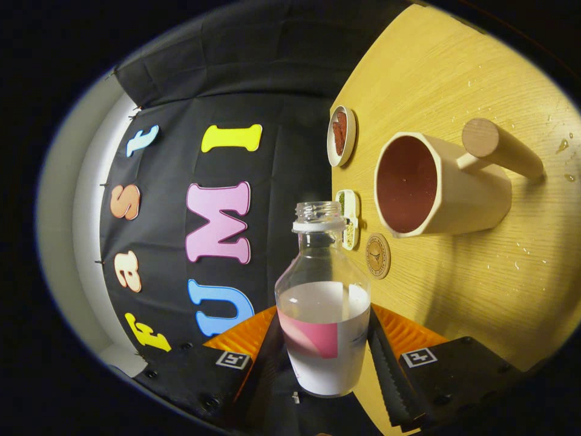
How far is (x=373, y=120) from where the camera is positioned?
0.379 meters

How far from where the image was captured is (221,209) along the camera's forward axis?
75.9 cm

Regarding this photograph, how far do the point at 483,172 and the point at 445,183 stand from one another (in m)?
0.051

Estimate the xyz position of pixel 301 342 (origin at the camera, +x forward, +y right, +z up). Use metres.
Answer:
(0.101, 0.002, -0.088)

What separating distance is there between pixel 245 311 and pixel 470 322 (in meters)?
0.770

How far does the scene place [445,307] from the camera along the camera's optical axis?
165mm

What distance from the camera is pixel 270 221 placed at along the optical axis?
75.5 centimetres

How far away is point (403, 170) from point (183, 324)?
3.403 feet

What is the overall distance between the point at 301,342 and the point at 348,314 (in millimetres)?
38

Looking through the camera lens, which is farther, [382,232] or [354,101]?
[354,101]

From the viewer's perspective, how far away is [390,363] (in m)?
0.058

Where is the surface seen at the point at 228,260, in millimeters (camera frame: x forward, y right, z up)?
(737, -248, -183)

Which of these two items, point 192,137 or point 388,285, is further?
point 192,137

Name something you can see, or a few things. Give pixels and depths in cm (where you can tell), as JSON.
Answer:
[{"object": "small round brown coaster", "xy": [377, 256], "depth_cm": 33.6}, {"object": "beige cup", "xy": [449, 184], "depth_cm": 8.6}, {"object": "wooden table", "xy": [479, 290], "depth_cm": 12.2}, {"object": "small oblong dish", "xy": [351, 216], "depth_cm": 45.0}, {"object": "small round dish", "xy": [341, 135]}]

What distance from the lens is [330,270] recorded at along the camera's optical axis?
0.106 m

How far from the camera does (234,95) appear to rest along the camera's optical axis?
33.51 inches

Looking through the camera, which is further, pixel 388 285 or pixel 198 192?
pixel 198 192

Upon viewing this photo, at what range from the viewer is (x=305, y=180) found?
30.71 inches
